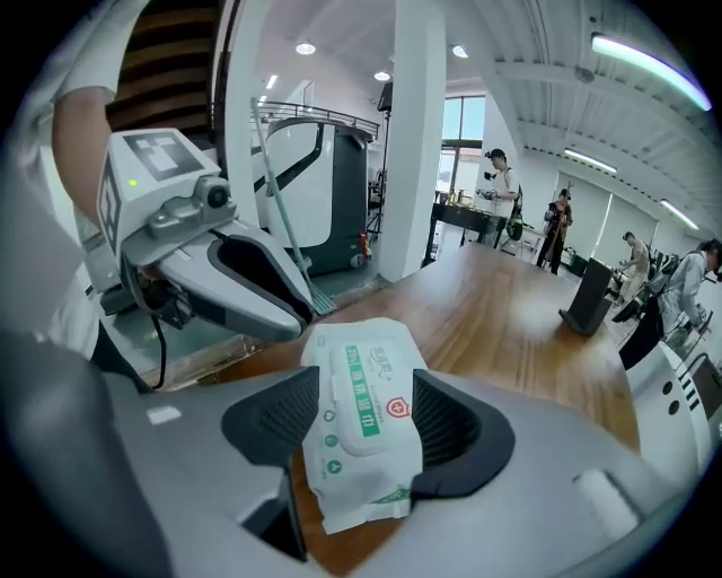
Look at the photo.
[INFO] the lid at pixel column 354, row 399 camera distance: 11.1 centimetres
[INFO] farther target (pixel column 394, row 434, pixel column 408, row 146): Pixel column 408, row 146
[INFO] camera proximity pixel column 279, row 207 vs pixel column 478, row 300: Pixel column 478, row 300
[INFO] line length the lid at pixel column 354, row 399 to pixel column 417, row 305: 22.1 centimetres
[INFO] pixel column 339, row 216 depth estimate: 109.4 centimetres
